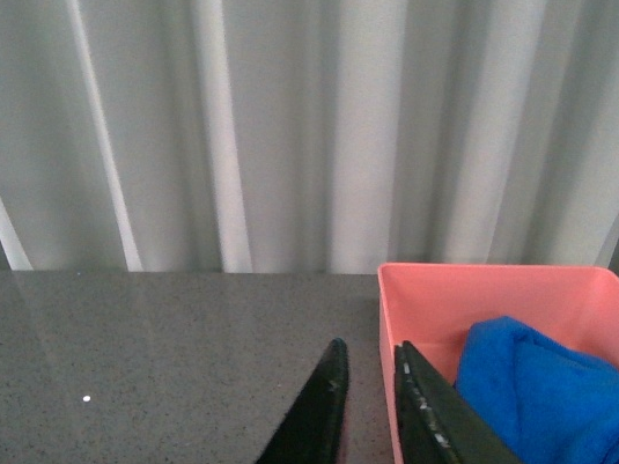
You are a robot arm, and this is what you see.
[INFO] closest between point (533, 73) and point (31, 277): Point (533, 73)
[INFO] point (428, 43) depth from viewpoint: 54.8 centimetres
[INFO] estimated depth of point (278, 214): 65.4 centimetres
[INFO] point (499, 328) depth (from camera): 44.9 centimetres
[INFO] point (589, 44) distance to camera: 54.5 centimetres
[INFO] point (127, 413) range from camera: 45.3 centimetres
